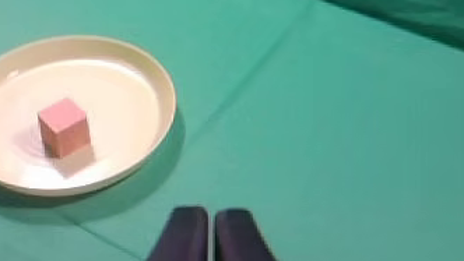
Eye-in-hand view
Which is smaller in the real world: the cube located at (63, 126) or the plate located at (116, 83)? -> The cube
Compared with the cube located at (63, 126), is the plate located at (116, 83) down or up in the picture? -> Up
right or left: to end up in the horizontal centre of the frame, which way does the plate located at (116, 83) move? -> Right
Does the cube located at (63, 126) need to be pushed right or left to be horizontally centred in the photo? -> Right
